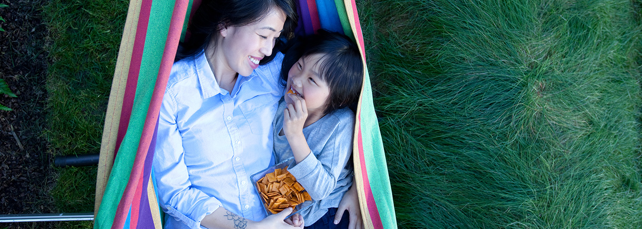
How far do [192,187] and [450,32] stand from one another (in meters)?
1.60

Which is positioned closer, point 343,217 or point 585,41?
point 343,217

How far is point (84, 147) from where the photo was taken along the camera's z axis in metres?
2.21

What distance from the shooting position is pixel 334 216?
1743mm

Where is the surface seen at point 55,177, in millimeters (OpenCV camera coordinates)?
(-1469, 349, 2170)

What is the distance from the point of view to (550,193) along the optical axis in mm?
2176

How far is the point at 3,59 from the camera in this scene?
2.11 meters

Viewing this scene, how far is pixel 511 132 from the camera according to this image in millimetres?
2207

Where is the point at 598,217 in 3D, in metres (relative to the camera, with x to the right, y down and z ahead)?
(1.59, 0.59, 2.24)

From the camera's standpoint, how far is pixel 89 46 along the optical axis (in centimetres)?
221

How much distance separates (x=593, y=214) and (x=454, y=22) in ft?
4.43

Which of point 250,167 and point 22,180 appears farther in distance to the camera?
point 22,180

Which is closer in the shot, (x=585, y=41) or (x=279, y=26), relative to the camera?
(x=279, y=26)

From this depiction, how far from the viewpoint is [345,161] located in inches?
66.6

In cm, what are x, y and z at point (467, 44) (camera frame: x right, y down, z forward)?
(83, -40, 221)

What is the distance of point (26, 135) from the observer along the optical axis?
2.15 meters

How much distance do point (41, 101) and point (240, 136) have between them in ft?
4.43

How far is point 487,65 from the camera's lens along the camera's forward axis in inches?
87.0

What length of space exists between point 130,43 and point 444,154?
1.66 metres

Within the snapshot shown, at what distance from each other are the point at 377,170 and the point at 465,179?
0.71 metres

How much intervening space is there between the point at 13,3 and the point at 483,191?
9.12 feet
